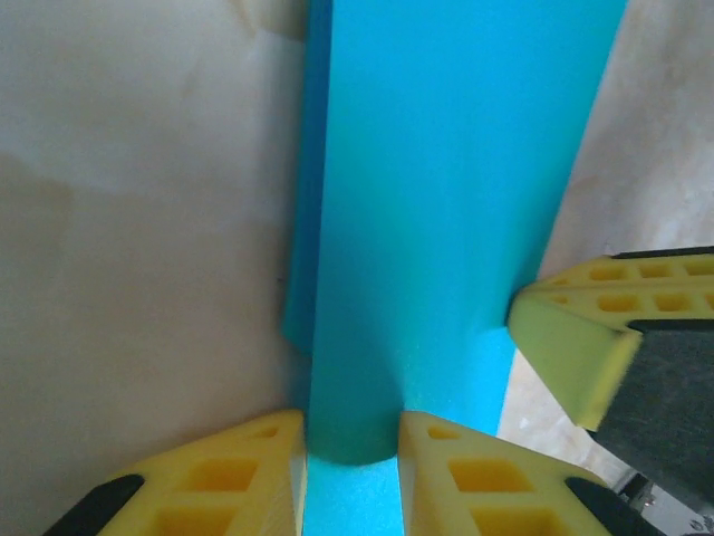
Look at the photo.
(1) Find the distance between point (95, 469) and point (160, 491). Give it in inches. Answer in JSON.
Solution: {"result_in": 0.7}
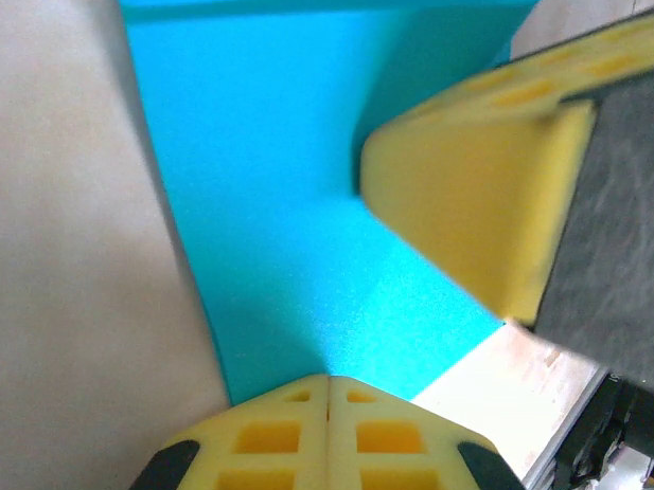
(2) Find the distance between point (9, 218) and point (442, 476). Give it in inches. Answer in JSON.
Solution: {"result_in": 2.6}
